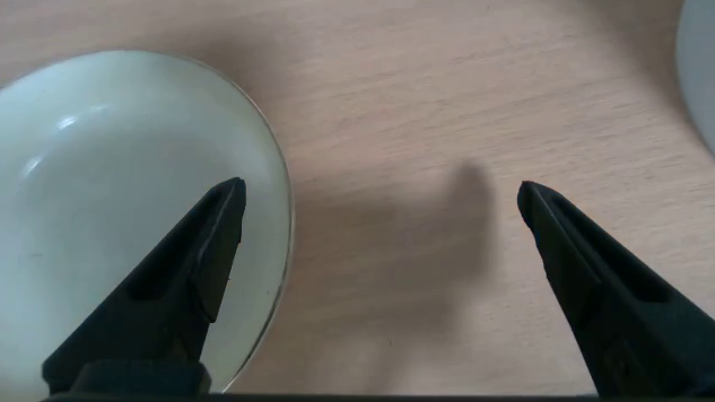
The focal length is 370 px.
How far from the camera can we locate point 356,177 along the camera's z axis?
171 millimetres

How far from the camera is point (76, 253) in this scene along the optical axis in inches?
6.73

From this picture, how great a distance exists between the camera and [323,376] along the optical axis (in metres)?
0.144

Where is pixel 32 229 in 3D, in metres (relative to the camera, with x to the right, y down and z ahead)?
(-0.153, 0.014, 0.175)

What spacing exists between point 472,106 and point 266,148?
3.91 inches

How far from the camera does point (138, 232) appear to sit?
0.564 ft

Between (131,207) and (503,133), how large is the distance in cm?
17.9

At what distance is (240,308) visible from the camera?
15.6 cm

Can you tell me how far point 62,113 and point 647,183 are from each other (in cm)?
27.3

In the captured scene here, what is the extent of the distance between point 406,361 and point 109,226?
5.82 inches

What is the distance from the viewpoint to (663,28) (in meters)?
0.183

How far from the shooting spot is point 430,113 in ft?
0.587

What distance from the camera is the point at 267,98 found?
19.0 centimetres

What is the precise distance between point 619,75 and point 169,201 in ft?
0.732

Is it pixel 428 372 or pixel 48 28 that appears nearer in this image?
pixel 428 372

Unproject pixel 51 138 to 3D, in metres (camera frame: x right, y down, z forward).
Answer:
(-0.152, -0.031, 0.184)

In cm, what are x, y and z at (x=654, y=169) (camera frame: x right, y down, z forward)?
(13.0, -1.4, 16.0)

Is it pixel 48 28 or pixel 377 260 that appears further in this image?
pixel 48 28

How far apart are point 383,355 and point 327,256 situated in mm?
45

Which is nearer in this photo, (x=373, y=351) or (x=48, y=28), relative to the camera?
(x=373, y=351)

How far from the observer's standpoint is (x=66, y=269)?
169 mm
